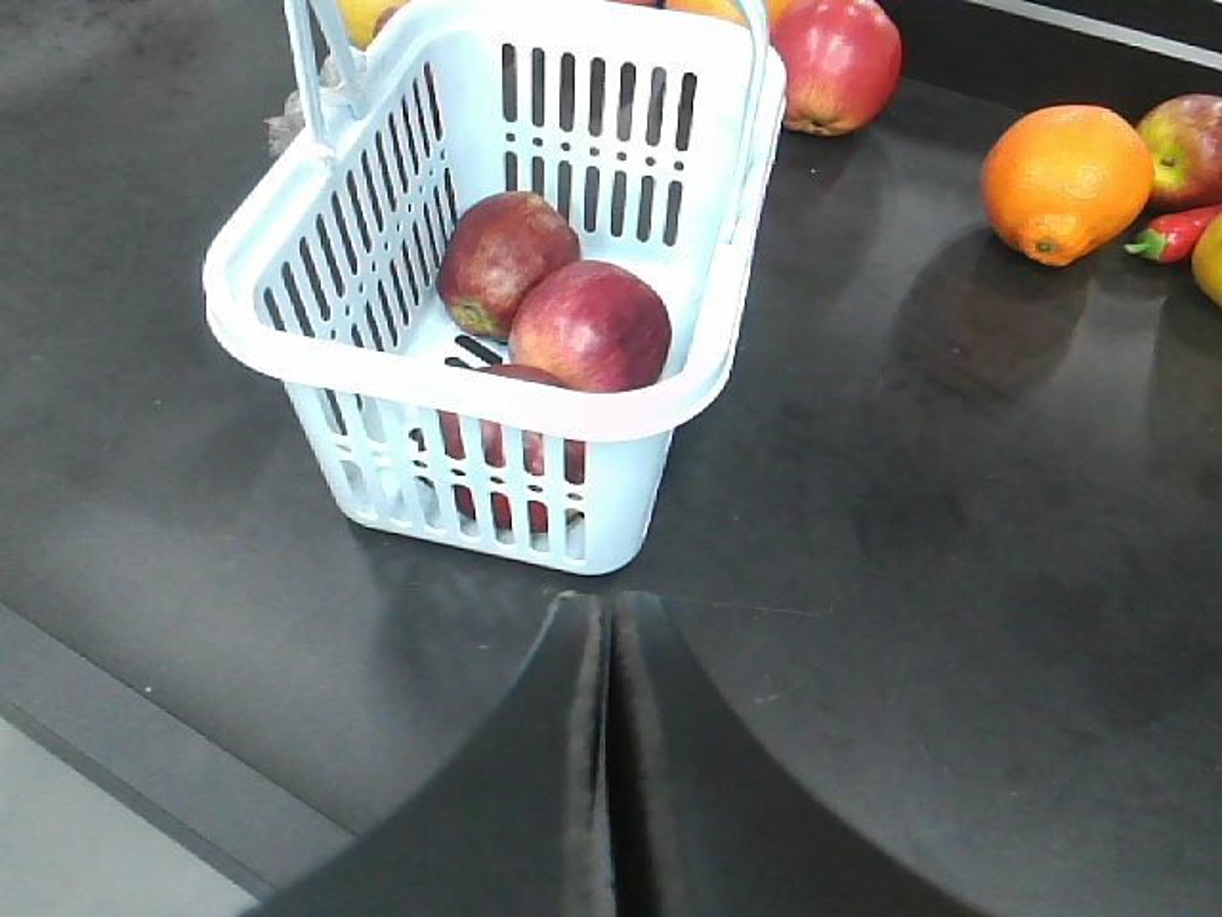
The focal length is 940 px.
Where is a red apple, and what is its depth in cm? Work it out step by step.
Position in the image: (592, 325)
Endpoints: (528, 294), (664, 360)
Span in pixels = sqrt((664 - 528)^2 + (360 - 294)^2) = 151 px
True span ≈ 7.5 cm
Depth = focal length * true span / span in pixels = 940 * 7.5 / 151 = 46.7 cm
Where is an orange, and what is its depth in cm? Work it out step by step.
Position in the image: (1066, 176)
Endpoints: (1011, 127), (1117, 233)
Span in pixels = sqrt((1117 - 1011)^2 + (233 - 127)^2) = 150 px
True span ≈ 9.1 cm
Depth = focal length * true span / span in pixels = 940 * 9.1 / 150 = 57.0 cm
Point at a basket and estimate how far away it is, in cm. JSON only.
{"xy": [631, 113], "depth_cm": 52.3}
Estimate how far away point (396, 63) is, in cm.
45.7
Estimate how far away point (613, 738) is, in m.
0.10
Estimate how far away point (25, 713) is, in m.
0.33
